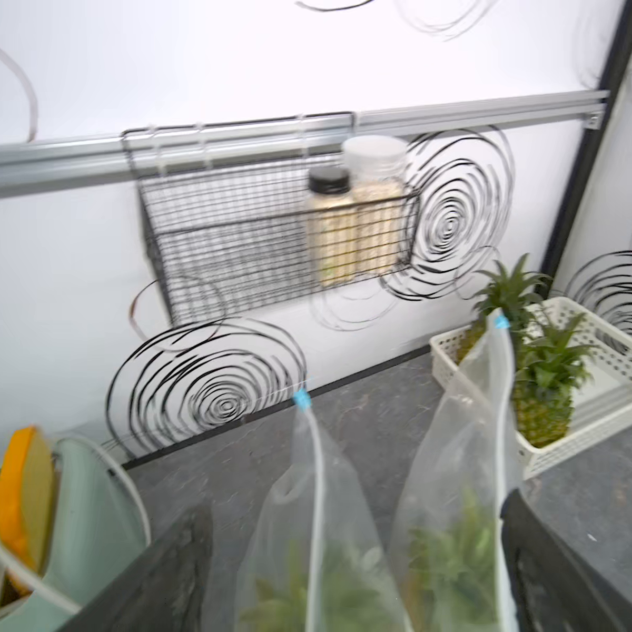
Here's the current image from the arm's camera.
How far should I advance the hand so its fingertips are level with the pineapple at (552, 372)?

31.2 cm

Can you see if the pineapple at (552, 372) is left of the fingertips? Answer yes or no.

No

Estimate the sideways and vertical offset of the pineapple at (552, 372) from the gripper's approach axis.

Right 25.4 cm; down 17.2 cm

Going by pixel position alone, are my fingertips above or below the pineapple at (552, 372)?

Below

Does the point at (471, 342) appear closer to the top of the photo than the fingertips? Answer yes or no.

Yes

